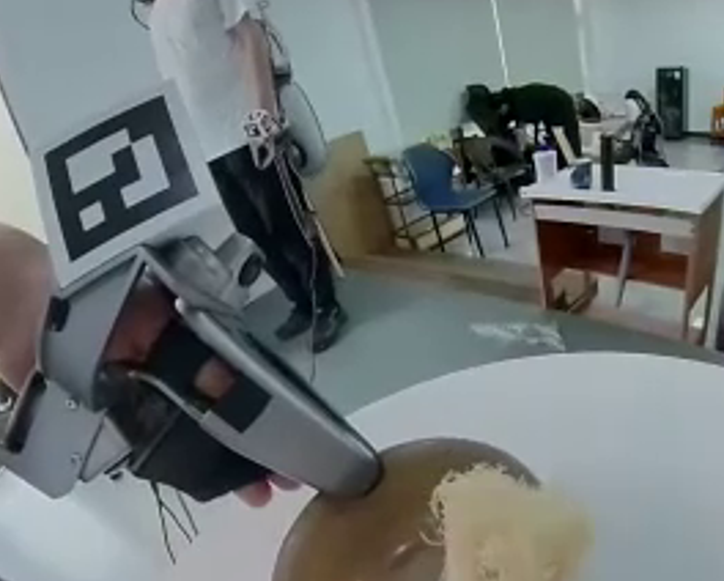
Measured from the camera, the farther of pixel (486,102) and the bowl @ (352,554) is pixel (486,102).
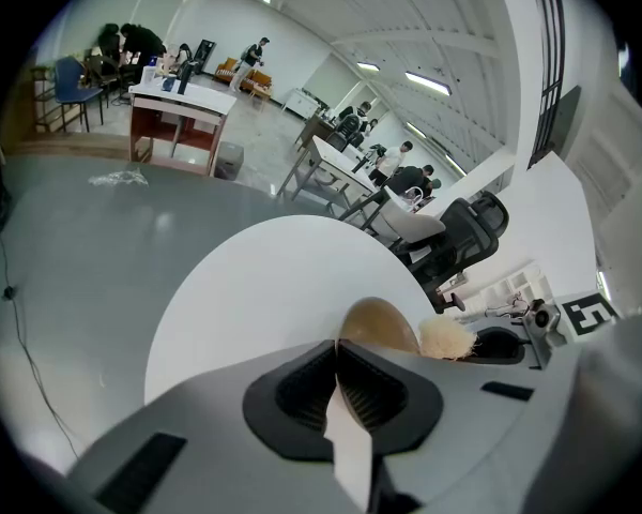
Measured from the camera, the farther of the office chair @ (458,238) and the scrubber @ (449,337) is the office chair.
